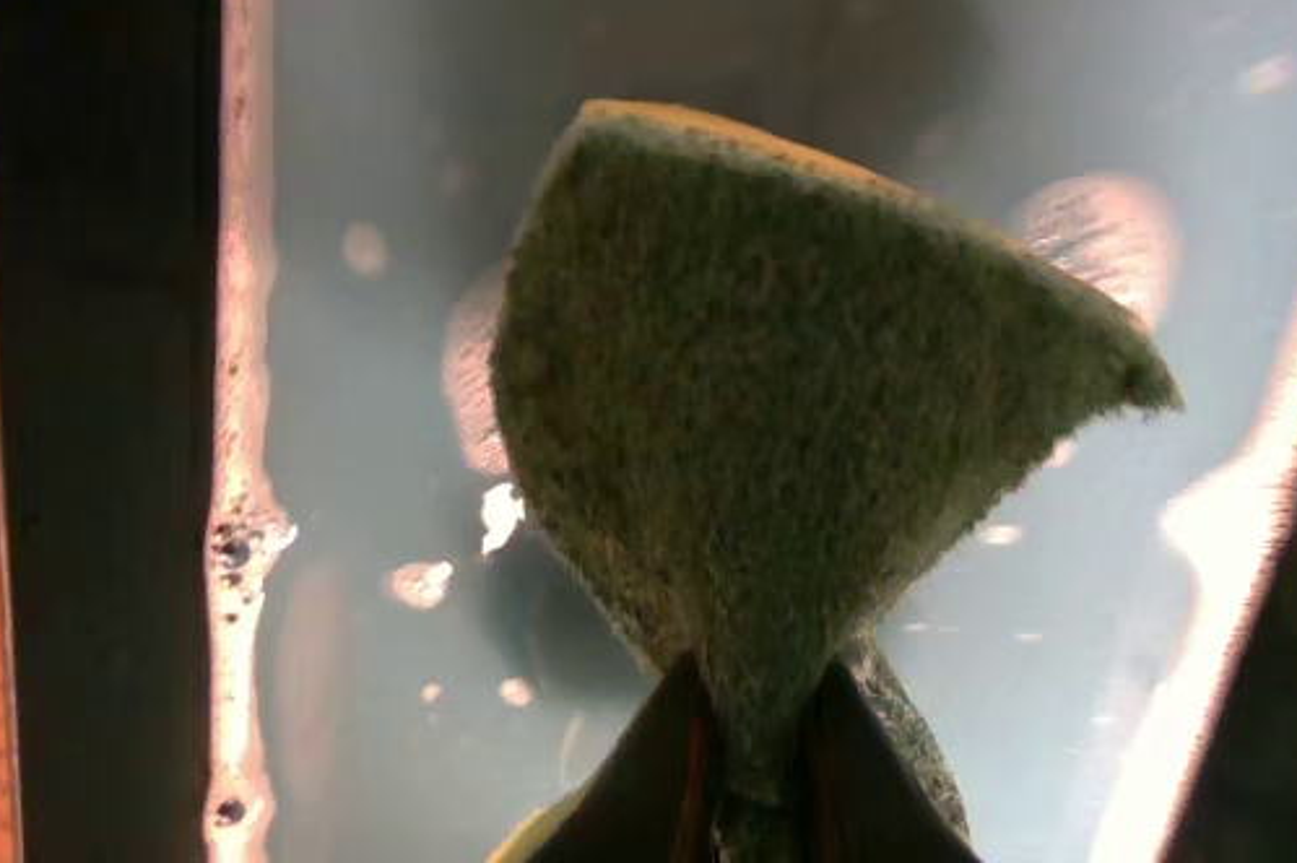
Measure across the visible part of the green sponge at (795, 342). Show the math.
Real size ~ 5.3 cm
Edge pixels: (575, 565), (931, 205)
Size in the image = sqrt((931 - 575)**2 + (565 - 205)**2) = 506 px
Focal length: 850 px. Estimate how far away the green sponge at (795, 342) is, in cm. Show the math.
Distance from the camera = focal length * real size / size in the image = 850 * 5.3 / 506 = 8.9 cm
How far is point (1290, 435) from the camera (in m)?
0.146
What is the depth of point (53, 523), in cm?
12.5
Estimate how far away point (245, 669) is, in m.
0.136
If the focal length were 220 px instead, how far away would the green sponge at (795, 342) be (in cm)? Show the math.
Distance from the camera = focal length * real size / size in the image = 220 * 5.3 / 506 = 2.3 cm
